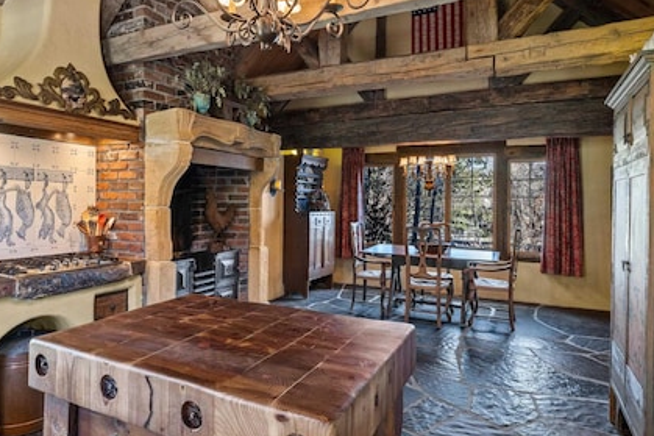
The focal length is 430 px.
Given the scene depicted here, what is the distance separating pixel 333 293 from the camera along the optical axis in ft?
20.7

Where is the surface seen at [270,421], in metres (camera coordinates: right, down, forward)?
(-0.12, 0.44, 0.92)

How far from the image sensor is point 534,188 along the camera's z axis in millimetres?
6082

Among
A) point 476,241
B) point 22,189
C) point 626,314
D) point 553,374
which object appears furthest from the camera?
point 476,241

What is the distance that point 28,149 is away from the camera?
2.99 m

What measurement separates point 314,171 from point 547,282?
352 cm

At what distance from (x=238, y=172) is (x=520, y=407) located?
10.9 feet

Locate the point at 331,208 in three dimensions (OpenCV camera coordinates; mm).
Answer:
(56, -153, 7019)

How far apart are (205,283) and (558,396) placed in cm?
295

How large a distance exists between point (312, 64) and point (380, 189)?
3.03m

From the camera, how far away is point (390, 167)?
6.87 m

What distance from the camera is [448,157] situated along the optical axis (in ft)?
19.4

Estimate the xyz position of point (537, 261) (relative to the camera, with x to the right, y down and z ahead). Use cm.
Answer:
(287, 60, 600)

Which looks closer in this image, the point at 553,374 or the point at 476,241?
the point at 553,374

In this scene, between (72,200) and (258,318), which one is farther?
(72,200)

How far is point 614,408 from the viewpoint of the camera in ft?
8.96

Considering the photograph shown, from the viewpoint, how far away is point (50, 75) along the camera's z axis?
2.68 meters

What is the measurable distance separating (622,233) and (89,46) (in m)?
3.66

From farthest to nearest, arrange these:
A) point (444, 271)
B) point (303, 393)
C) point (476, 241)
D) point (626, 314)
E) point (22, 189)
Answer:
point (476, 241)
point (444, 271)
point (22, 189)
point (626, 314)
point (303, 393)

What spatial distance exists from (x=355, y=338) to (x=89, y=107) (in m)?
2.55

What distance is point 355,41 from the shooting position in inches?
219

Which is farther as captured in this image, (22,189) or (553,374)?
(553,374)

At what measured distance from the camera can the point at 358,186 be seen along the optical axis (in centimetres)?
675
